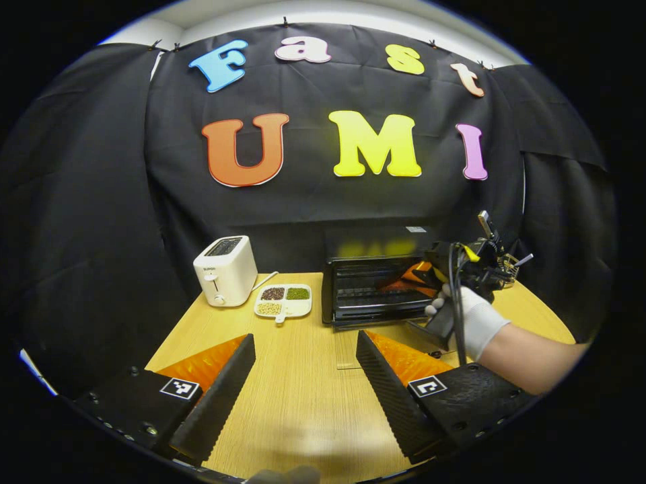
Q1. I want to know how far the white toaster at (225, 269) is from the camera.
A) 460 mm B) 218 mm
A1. A

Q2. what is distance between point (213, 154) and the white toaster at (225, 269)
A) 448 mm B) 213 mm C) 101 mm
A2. A

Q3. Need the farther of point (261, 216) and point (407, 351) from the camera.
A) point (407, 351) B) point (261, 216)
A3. B

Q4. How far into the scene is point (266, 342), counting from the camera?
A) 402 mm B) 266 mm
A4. A

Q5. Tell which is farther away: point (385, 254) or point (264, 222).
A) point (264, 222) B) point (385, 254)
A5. A

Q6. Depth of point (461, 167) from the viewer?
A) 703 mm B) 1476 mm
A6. A

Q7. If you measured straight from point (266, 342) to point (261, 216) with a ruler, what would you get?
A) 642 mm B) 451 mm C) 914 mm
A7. B

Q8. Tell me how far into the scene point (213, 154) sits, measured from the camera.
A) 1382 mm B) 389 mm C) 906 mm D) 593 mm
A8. D

